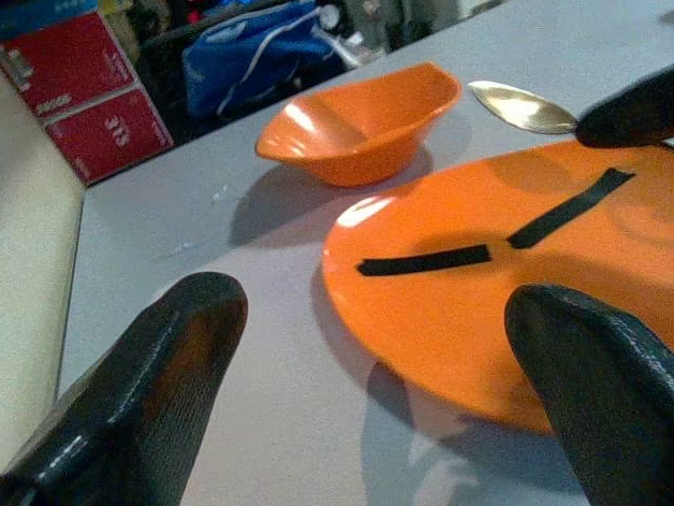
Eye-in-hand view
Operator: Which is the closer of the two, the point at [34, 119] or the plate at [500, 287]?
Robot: the plate at [500, 287]
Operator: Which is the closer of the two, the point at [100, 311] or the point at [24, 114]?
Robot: the point at [100, 311]
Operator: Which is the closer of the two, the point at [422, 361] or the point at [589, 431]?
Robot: the point at [589, 431]
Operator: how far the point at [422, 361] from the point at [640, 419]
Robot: about 5.9 inches
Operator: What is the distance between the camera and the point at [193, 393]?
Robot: about 3.0 inches
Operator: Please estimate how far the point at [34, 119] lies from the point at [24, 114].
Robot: about 1.3 inches
